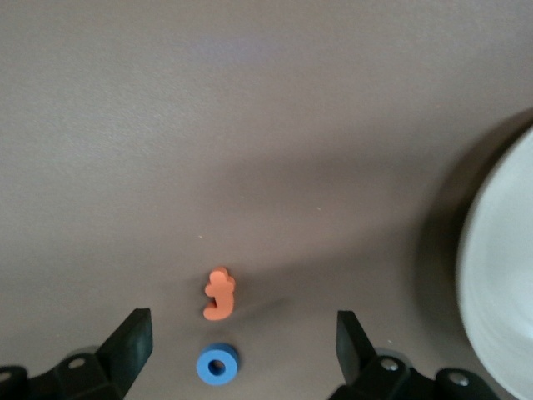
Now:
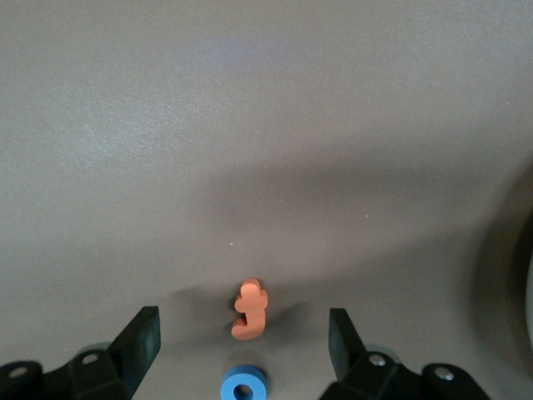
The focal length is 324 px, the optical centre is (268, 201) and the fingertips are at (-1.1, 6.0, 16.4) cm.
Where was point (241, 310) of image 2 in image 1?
[210, 294]
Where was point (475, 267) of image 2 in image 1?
[415, 252]
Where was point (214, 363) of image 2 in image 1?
[189, 342]
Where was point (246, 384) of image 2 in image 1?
[219, 359]
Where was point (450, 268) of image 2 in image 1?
[394, 253]
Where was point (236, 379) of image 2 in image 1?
[210, 355]
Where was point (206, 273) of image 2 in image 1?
[178, 263]
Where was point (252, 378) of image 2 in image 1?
[224, 354]
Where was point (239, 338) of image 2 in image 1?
[210, 319]
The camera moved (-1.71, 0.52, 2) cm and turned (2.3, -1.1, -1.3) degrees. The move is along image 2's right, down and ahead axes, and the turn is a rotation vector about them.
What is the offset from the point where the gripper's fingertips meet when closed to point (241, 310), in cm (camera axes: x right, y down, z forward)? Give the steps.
Match in image 1: (210, 294)
Lens distortion: small
Without the rotation = (210, 294) rotated by (-2.3, 1.1, 1.3) degrees = (213, 307)
Disparity in x = 213 - 241 = -28 px
Pixels from centre = 213 - 268 = -55 px
Depth = (focal length × move right - pixels from centre × move ahead) / disparity = (324 × (-1.71) - (-55) × 2) / (-28) = (-554.04 - (-110)) / (-28) = -444.04 / (-28) = 15.9 cm
Right of the camera = (x - centre x) × depth / focal length = (241 - 268) × 15.9 / 324 = -1.3 cm
Down from the camera = (y - centre y) × depth / focal length = (310 - 201) × 15.9 / 324 = 5.3 cm
From the fingertips = (right, down, depth) - fingertips = (-1.3, 5.3, 15.9) - (-1.1, 6.0, 16.4) = (-0.2, -0.7, -0.5) cm
Between the fingers? yes
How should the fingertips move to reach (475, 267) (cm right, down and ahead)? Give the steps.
Match in image 1: (415, 252)
Lens distortion: small
Without the rotation = (415, 252) rotated by (-2.3, 1.1, 1.3) degrees = (422, 269)
Disparity in x = 422 - 475 = -53 px
Pixels from centre = 422 - 268 = 154 px
Depth = (focal length × move right - pixels from centre × move ahead) / disparity = (324 × (-1.71) - 154 × 2) / (-53) = (-554.04 - 308) / (-53) = -862.04 / (-53) = 16.3 cm
Right of the camera = (x - centre x) × depth / focal length = (475 - 268) × 16.3 / 324 = 10.4 cm
Down from the camera = (y - centre y) × depth / focal length = (267 - 201) × 16.3 / 324 = 3.3 cm
From the fingertips = (right, down, depth) - fingertips = (10.4, 3.3, 16.3) - (-1.1, 6.0, 16.4) = (11.5, -2.7, -0.1) cm
Between the fingers? no
